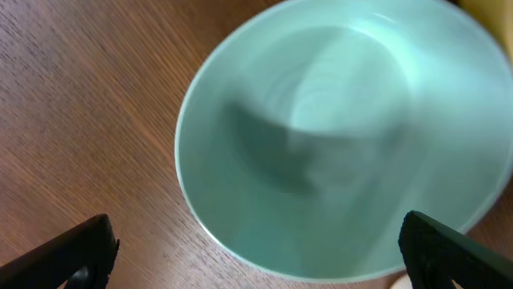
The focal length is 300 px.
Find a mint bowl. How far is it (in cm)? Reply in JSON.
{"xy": [343, 123], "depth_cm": 15.4}
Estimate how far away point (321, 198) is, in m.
0.168
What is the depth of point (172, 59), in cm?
14.2
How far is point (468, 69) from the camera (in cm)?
11.4
